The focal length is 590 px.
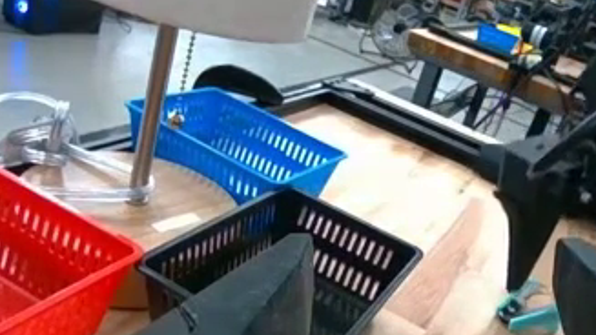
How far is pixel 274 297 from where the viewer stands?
0.08 meters

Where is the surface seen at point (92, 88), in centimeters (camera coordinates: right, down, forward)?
(-98.5, -38.6, 304.4)

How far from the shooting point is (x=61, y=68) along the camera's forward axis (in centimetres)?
318.9

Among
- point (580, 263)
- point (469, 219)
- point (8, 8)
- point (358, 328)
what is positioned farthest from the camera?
point (8, 8)

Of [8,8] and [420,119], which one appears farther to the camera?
[8,8]

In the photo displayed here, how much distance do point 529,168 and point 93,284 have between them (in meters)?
0.25

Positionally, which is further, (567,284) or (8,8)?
(8,8)

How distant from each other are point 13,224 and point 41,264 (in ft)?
0.09

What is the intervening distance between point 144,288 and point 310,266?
0.27 m

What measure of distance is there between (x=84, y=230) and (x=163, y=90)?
9.8 cm

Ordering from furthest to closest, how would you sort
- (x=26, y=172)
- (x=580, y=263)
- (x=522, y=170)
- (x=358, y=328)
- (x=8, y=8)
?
(x=8, y=8), (x=26, y=172), (x=522, y=170), (x=358, y=328), (x=580, y=263)

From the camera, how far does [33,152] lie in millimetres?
410

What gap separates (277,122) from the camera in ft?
1.79

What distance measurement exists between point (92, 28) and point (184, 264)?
3.76 m

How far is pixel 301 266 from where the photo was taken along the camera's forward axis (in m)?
0.09

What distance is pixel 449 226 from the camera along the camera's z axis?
1.960 feet

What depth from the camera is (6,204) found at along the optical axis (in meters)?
0.35

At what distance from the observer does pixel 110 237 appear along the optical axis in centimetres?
31.9

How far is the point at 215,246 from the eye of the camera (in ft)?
1.24

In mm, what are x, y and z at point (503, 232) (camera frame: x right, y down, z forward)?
(225, 71, 620)

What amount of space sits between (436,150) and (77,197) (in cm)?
53.9

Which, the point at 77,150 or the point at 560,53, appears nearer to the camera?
the point at 77,150

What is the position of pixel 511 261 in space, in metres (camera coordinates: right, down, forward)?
(0.169, 0.074, 0.448)
